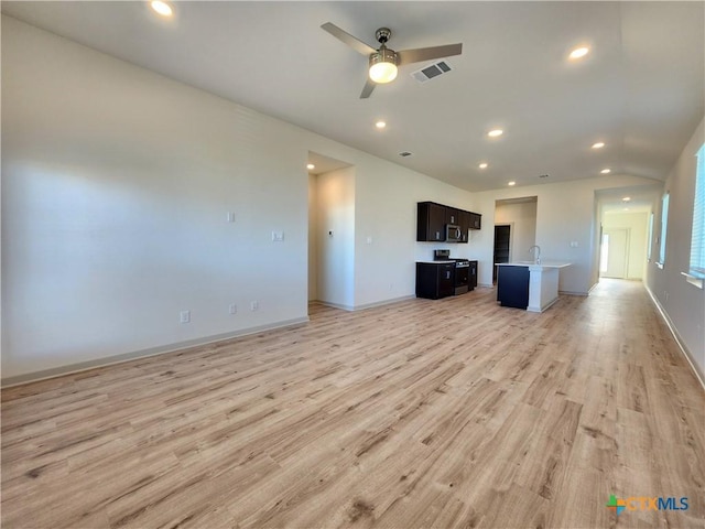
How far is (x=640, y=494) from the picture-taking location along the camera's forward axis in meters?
1.37

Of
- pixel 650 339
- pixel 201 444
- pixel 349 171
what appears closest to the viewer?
pixel 201 444

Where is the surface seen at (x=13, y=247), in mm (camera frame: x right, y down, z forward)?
(-2720, -137, 2314)

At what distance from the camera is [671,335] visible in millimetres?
3877

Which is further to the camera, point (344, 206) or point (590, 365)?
point (344, 206)

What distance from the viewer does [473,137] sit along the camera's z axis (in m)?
4.41

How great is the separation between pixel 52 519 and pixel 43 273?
2.08 metres

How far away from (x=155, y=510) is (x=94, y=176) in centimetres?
279

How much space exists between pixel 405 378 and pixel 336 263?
3.21 metres

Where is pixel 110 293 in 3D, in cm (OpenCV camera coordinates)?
(-232, 28, 276)

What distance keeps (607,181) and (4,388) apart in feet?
33.0

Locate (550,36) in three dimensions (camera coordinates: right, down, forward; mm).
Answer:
(1552, -1785, 2262)

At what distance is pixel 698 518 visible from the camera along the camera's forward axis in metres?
1.25

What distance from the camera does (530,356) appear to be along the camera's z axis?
122 inches

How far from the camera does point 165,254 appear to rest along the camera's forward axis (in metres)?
3.08

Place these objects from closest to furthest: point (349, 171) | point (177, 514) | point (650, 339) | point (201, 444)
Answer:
point (177, 514), point (201, 444), point (650, 339), point (349, 171)

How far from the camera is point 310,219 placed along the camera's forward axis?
592 centimetres

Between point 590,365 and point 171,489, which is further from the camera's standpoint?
point 590,365

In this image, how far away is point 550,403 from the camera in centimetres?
215

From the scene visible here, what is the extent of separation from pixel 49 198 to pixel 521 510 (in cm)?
390

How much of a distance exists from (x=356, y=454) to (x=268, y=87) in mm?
3506

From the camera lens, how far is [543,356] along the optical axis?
3.10 meters
